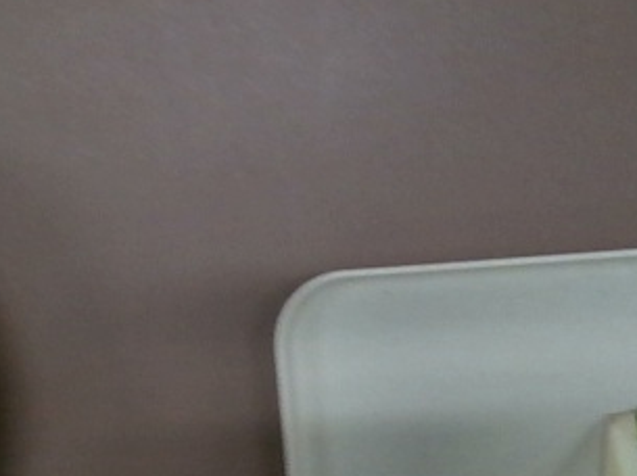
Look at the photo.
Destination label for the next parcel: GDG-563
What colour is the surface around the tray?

Greyish brown

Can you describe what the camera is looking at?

The view shows one rounded corner of a pale, whitish tray on a plain surface. Part of a small cream-coloured object shows at the lower right edge, but too little of it is in view to say what it is. The picture is slightly blurry and dim.

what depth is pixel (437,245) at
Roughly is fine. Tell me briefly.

The depth is 376 mm.

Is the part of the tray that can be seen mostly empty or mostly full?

Mostly empty

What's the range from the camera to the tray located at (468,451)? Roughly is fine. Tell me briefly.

About 384 mm from the camera.

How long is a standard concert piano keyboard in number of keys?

A standard piano keyboard is 88 keys long.

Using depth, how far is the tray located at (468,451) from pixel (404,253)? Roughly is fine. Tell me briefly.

About 101 mm.

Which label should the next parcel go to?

The next parcel should go to the label GDG-563.

